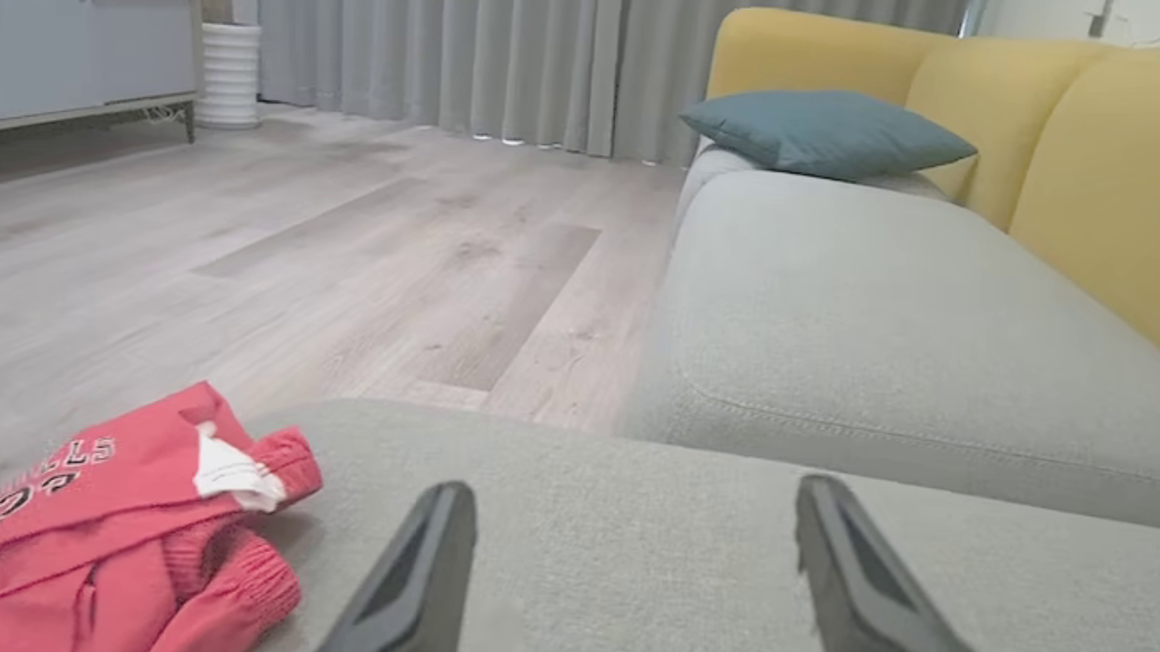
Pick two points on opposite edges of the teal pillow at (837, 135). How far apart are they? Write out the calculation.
Actual span ≈ 53.2 cm
Edges: (702, 135), (955, 135)
Span in the image = 955 - 702 = 253 px
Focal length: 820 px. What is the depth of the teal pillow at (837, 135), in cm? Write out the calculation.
Depth = focal length * actual span / span in the image = 820 * 53.2 / 253 = 172.4 cm
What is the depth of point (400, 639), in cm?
7.7
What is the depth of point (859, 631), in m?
0.08
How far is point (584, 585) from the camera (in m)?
0.34
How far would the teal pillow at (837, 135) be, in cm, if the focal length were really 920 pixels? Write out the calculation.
Depth = focal length * actual span / span in the image = 920 * 53.2 / 253 = 193.5 cm
